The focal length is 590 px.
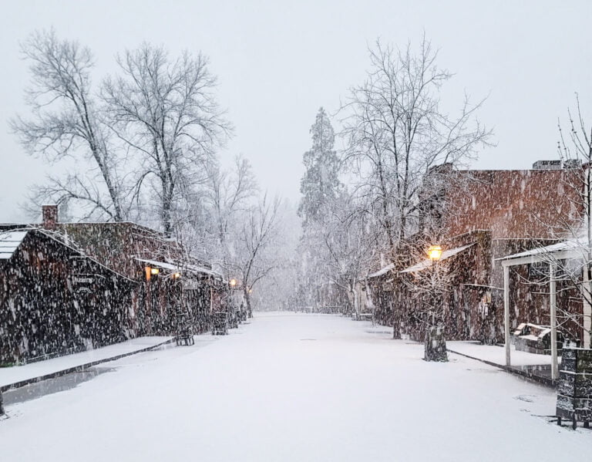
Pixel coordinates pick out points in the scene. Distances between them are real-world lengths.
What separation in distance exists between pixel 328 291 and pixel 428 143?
47.7 metres

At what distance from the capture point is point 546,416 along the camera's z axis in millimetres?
9328

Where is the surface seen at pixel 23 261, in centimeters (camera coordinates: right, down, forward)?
(-828, 91, 1808)

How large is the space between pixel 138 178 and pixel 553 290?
1276 inches

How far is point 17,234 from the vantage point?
17562 mm

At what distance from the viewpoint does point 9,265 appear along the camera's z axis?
17422 millimetres

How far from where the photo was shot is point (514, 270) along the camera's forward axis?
22.3 m

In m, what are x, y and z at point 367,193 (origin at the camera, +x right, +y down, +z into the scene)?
(3.39, -1.80, 28.31)

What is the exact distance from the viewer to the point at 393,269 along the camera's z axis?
30469mm

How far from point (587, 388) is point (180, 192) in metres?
34.8

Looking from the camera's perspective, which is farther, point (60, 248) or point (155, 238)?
point (155, 238)

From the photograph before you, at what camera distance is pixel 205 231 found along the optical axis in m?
47.9

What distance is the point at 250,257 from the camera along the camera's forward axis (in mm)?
60812

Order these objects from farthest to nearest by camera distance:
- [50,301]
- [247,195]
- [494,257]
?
[247,195]
[494,257]
[50,301]

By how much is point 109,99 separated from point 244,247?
2741 centimetres

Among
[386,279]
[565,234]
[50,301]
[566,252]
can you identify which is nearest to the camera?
[566,252]

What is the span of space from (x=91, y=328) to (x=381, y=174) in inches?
570

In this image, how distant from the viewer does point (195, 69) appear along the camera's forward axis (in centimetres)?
4066

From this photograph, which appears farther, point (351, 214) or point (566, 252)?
point (351, 214)

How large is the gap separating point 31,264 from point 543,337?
16.3 metres

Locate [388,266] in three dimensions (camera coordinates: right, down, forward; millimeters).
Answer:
(5909, 2256, 37844)

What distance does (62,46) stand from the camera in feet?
123

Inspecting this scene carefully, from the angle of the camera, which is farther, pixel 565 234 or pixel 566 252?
pixel 565 234
